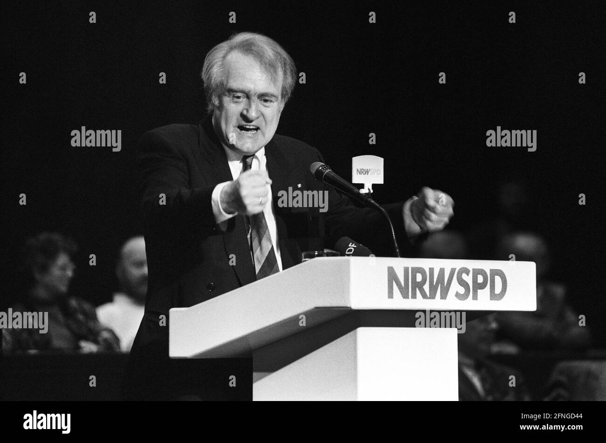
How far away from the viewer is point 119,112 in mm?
7859

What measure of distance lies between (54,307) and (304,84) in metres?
1.72

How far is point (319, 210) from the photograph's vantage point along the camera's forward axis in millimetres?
6285

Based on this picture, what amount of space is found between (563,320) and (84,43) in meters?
3.53

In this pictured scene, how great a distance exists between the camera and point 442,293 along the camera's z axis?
429 centimetres

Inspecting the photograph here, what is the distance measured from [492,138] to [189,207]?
385 centimetres

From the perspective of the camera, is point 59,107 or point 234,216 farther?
point 59,107

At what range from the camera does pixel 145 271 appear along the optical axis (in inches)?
352

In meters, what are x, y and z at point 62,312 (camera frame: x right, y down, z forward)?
(-1.23, 0.46, 8.41)

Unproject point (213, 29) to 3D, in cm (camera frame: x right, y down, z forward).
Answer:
(-44, -93, 798)

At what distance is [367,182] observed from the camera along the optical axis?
251 inches

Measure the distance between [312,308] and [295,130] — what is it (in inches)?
148

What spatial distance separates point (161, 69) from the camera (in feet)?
26.2

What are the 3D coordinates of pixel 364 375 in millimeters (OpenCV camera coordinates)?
(160, 399, 4270)

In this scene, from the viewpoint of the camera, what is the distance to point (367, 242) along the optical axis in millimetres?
5824

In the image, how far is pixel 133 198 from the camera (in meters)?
8.63

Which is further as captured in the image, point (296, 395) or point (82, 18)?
point (82, 18)

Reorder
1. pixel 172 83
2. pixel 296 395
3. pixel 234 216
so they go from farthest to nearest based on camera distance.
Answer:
pixel 172 83 → pixel 234 216 → pixel 296 395

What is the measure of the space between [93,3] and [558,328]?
3.59 metres

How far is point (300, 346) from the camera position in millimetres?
4648

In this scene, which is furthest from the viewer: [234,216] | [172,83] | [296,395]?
[172,83]

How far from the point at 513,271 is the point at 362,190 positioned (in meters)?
0.92
